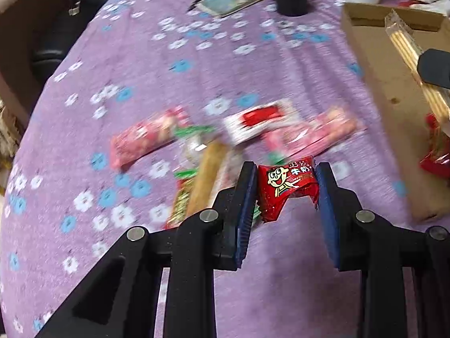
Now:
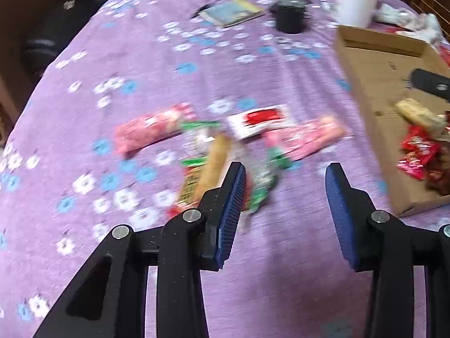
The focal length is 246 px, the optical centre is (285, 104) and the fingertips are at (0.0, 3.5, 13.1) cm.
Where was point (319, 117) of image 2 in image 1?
[326, 111]
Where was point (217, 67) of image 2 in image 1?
[215, 61]
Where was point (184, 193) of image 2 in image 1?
[176, 210]
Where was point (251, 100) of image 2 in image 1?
[251, 95]
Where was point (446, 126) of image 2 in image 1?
out of view
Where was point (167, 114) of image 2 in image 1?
[159, 121]
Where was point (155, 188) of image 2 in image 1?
[150, 203]
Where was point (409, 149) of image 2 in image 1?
[429, 142]
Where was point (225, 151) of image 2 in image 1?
[217, 161]
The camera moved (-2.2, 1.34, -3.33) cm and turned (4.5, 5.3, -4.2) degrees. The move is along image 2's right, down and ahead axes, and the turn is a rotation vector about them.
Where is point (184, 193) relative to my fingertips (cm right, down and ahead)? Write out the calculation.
Same point in image 1: (176, 210)
Lens distortion: too large to triangulate
Depth: about 18.7 cm
Right of the camera: about -8.6 cm
Down from the camera: about 7.6 cm
Offset = (right, down, depth) - fingertips = (-8.6, 7.6, 18.7) - (0.0, 3.5, 13.1) = (-8.6, 4.1, 5.6) cm
Between the fingers? no
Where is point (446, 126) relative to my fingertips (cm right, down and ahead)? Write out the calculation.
Same point in image 1: out of view, so can't triangulate
Depth: about 28.2 cm
Right of the camera: about 21.9 cm
Down from the camera: about 3.0 cm
Offset = (right, down, depth) - fingertips = (21.9, 3.0, 28.2) - (0.0, 3.5, 13.1) = (21.9, -0.5, 15.1) cm
Between the fingers? no
